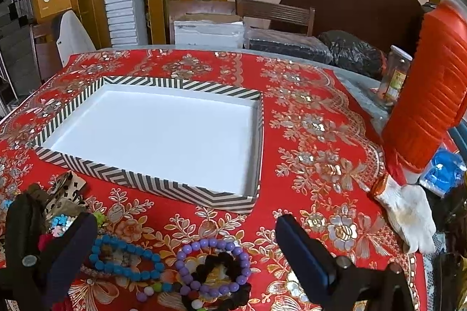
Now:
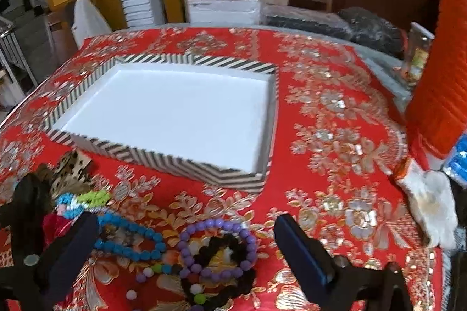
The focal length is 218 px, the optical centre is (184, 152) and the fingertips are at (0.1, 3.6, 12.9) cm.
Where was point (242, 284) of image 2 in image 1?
[238, 297]
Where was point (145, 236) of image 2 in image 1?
[143, 257]
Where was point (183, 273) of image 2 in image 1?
[183, 290]
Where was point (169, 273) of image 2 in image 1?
[169, 291]
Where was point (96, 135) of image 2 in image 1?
[89, 158]
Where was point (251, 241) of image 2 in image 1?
[244, 257]
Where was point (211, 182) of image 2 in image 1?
[203, 205]
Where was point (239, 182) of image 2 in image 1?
[230, 204]
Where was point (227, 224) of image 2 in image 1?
[221, 243]
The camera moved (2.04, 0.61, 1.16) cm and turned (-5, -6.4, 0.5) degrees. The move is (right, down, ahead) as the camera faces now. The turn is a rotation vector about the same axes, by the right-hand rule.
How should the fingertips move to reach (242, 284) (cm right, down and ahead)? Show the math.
Same point in image 1: (238, 297)
Lens distortion: too large to triangulate
Depth by eye ~ 14.9 cm
Right of the camera ~ 4.7 cm
Down from the camera ~ 10.7 cm
Offset = (right, down, depth) - fingertips = (4.7, 10.7, 14.9) - (0.1, 3.6, 12.9) = (4.6, 7.1, 2.0) cm
Would the fingertips close on that exact spot? no
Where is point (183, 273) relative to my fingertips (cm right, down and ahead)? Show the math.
Same point in image 1: (183, 290)
Lens distortion: noticeable, but triangulation still works here
Corrected for the turn = (183, 290) rotated by (5, 6.4, -0.5) degrees = (208, 265)
Parallax in x = 208 - 183 = 25 px
Pixels from centre = 208 - 184 = 24 px
Depth = (focal length * move right - pixels from centre * move ahead) / parallax = (218 * 2.04 - 24 * 1.16) / 25 = (444.72 - 27.84) / 25 = 416.88 / 25 = 16.7 cm
Right of the camera ~ -0.1 cm
Down from the camera ~ 10.4 cm
Offset = (right, down, depth) - fingertips = (-0.1, 10.4, 16.7) - (0.1, 3.6, 12.9) = (-0.2, 6.8, 3.8) cm
Would the fingertips close on that exact spot? no
